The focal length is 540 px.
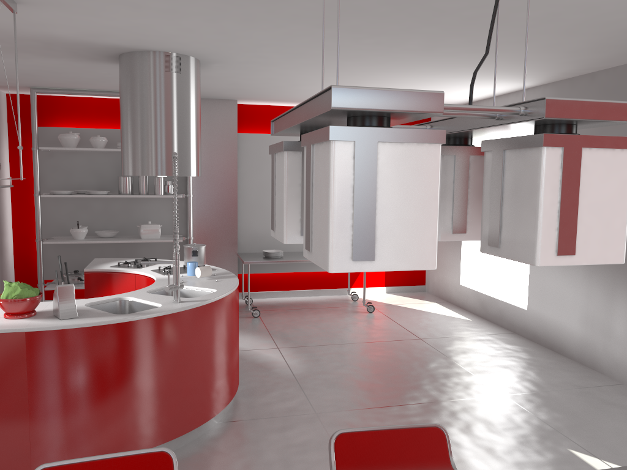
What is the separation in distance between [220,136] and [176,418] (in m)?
4.20

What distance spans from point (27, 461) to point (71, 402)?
0.36 meters

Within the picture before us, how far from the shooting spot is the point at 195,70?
14.3 ft

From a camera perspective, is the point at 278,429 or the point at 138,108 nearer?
the point at 278,429

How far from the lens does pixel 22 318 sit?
292 cm

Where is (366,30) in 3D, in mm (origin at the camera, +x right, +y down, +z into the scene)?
(340, -1316, 3489)

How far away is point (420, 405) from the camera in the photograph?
157 inches

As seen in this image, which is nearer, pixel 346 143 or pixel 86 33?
pixel 346 143

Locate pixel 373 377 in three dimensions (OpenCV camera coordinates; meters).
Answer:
(0.50, 1.19, 4.53)

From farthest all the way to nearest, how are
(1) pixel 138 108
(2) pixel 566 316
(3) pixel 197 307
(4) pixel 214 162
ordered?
(4) pixel 214 162 > (2) pixel 566 316 > (1) pixel 138 108 > (3) pixel 197 307

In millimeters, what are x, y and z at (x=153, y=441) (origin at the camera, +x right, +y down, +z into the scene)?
(-919, 1191, 3130)

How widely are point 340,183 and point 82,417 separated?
9.57 ft

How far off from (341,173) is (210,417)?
3356 mm

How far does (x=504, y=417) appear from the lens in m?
3.81

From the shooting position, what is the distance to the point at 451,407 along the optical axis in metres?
3.96

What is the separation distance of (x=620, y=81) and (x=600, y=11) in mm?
1676

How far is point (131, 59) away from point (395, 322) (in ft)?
12.9

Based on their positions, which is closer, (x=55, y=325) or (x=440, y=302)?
(x=55, y=325)

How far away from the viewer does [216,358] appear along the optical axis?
3.53 metres

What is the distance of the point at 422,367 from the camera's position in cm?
479

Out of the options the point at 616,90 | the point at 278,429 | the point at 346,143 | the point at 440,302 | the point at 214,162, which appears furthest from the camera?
the point at 440,302

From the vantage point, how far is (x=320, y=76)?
5087 mm

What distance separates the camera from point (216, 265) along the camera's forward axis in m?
6.88
